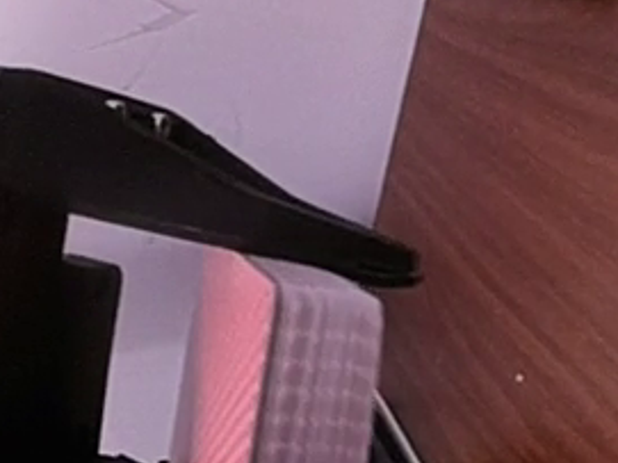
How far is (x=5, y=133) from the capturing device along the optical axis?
0.128m

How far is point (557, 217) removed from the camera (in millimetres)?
328

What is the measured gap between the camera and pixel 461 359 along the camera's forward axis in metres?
0.403

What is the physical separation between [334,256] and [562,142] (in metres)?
0.224

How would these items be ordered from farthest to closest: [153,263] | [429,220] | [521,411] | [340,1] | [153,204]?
[153,263]
[340,1]
[429,220]
[521,411]
[153,204]

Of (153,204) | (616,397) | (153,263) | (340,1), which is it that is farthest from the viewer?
(153,263)

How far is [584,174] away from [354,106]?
0.264 meters

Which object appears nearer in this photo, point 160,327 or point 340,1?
point 340,1

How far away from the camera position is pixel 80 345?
16.8 centimetres

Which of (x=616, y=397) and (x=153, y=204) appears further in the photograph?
(x=616, y=397)

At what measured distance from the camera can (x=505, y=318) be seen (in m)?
0.365

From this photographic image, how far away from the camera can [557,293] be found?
1.069 ft

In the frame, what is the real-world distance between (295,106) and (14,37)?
0.201 meters

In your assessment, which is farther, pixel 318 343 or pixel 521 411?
pixel 521 411

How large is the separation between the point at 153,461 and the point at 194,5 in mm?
387

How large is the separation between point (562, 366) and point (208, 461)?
23.0 centimetres

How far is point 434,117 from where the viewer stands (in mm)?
451

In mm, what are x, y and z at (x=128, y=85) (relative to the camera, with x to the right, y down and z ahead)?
(-124, -100, 517)

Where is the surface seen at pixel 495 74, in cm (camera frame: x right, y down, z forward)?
(9.5, -8.2, 38.7)

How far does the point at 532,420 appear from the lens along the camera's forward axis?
0.335 m

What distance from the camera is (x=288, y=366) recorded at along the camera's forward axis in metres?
0.101

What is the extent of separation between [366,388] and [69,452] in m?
0.088

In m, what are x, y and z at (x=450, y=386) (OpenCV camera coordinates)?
(0.077, 0.085, 0.415)
